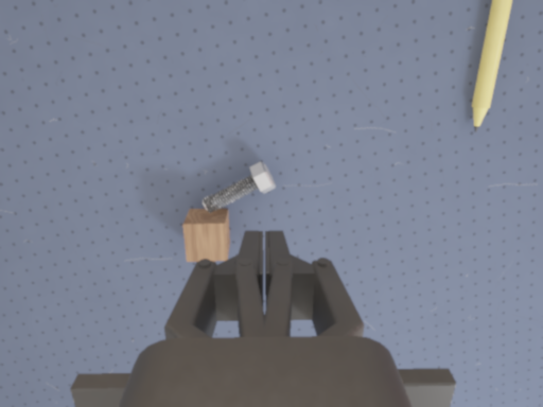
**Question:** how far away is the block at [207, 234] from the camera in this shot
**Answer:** 26.8 centimeters

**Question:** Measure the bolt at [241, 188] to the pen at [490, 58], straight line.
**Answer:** 18.1 centimeters

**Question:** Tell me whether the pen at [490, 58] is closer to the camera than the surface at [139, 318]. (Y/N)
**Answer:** Y

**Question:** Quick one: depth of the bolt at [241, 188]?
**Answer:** 27.2 centimeters

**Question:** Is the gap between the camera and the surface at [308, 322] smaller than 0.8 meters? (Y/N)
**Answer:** Y

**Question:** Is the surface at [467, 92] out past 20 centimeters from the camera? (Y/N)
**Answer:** Y

